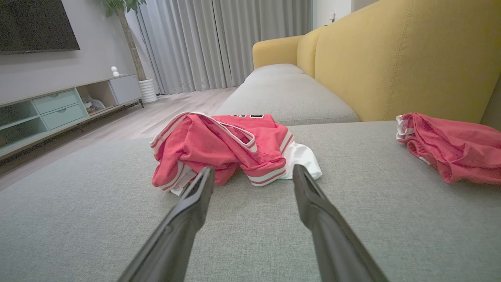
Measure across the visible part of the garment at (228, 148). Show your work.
Physical size ≈ 21.4 cm
Endpoints: (154, 155), (295, 143)
Apparent size = √((295 − 154)² + (155 − 143)²) = 142 px
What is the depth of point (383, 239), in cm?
18.7
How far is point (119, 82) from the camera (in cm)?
254.7
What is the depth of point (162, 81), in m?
3.93
